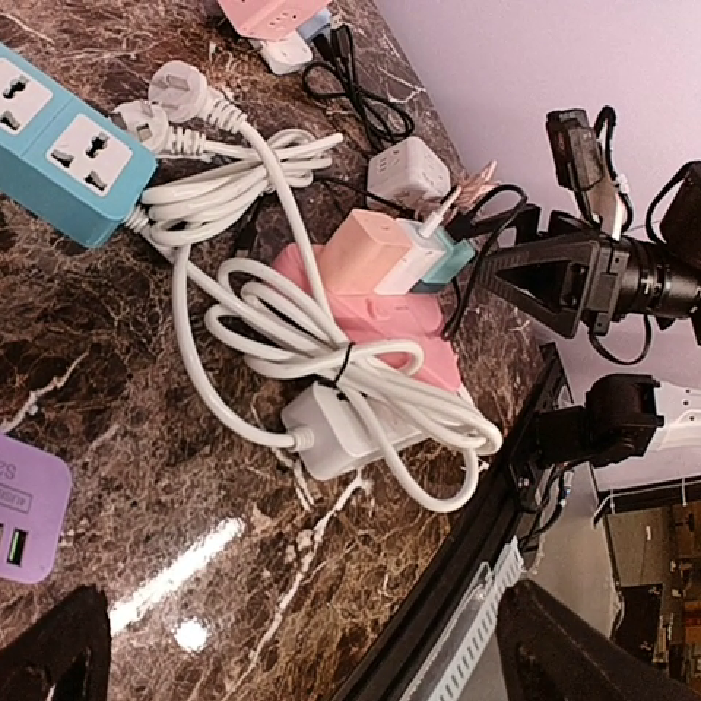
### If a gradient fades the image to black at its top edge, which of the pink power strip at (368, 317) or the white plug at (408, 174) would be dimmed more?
the white plug

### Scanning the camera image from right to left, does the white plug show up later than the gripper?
no

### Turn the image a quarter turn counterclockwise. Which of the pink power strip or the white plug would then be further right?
the pink power strip

